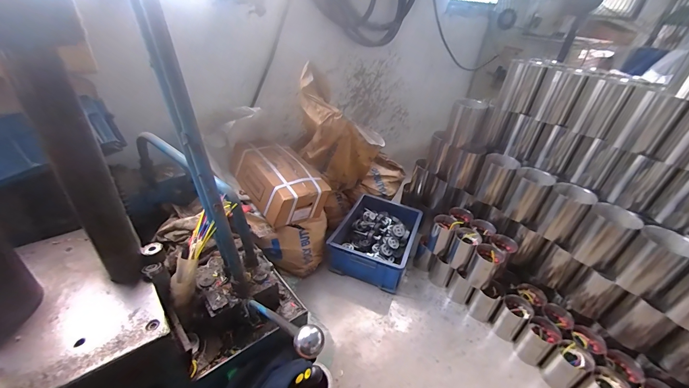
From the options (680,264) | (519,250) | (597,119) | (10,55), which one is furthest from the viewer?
(519,250)

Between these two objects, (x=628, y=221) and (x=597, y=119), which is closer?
(x=628, y=221)

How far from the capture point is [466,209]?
1207mm

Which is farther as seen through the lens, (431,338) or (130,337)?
(431,338)

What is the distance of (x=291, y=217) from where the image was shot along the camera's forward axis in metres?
1.051

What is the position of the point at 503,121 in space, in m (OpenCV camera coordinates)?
(0.595, -0.272, 1.130)

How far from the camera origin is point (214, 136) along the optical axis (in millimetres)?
1211

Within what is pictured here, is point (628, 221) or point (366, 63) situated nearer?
point (628, 221)

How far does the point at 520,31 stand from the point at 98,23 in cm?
203.5

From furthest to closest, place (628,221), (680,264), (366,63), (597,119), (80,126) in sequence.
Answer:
(366,63) > (597,119) > (628,221) > (680,264) > (80,126)

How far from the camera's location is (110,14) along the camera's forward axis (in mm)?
747

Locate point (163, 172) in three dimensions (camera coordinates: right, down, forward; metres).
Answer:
(-0.576, -0.069, 0.957)

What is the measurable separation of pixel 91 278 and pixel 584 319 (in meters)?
1.308

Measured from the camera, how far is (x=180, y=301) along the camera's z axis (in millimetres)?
644

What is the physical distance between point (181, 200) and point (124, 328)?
1.702ft

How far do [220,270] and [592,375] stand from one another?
1.019 meters

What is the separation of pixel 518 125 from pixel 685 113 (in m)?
0.403

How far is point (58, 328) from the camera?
493 millimetres

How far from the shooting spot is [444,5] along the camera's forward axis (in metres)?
1.585

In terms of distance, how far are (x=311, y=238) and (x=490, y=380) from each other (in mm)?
712

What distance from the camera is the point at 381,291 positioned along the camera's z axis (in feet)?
3.657

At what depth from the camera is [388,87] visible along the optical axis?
1646 mm

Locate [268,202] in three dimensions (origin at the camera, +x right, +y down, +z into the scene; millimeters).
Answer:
(-262, 29, 1039)
